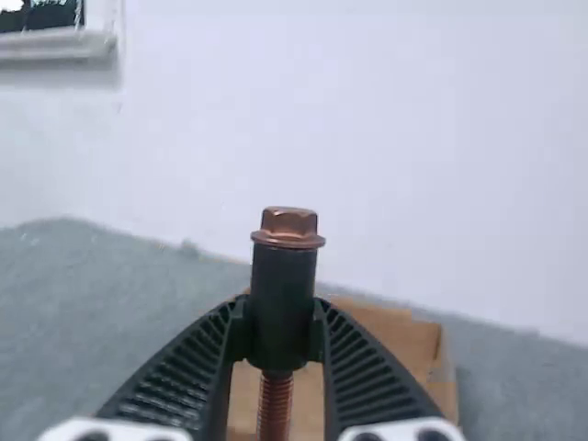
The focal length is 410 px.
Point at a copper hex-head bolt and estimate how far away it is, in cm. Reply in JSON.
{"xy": [288, 227], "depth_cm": 11.0}
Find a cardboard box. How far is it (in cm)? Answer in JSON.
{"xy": [417, 344], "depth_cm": 30.6}
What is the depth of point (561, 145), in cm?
33.3
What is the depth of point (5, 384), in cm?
26.8
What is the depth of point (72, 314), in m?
0.364
